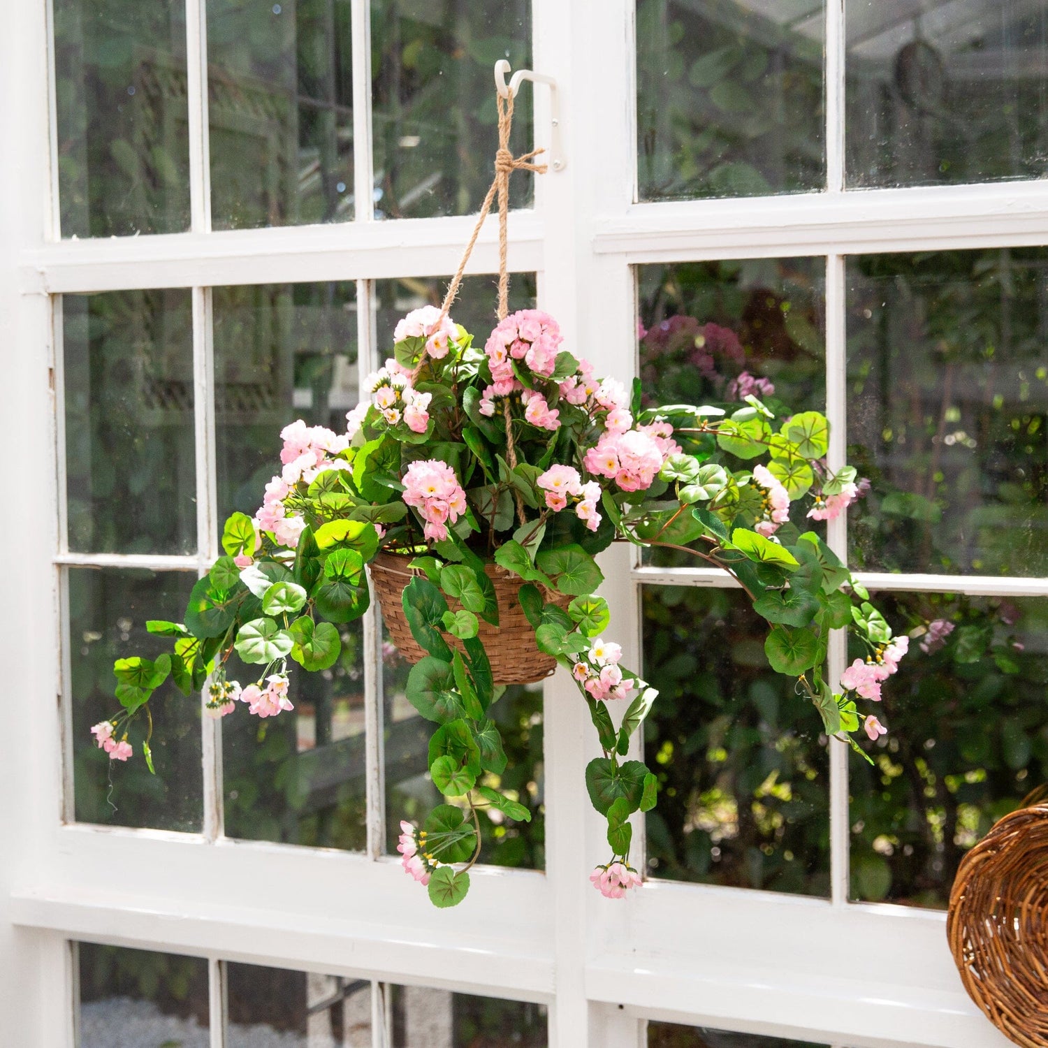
> the wall-mounted hook @ column 552, row 104, width
I need it in m. Digits only.
0.07
> Tell me how wide the glass pane @ column 731, row 339 is. I need it in m. Digits only.
0.28
> Give me the longest visible dimension of the pink flower cluster @ column 632, row 455. I need it in m. Digits only.
0.10
> Estimate the distance that separates the glass pane @ column 731, row 339 and the white mullion @ column 838, row 541. I need it in m. Digits only.
0.30
> Which is further into the scene, the pink flower cluster @ column 632, row 455 or the glass pane @ column 731, row 339?
glass pane
> Distance from the wicker basket @ column 494, row 638 to the wall-mounted hook @ column 552, row 104, in m? Digits only.
0.72
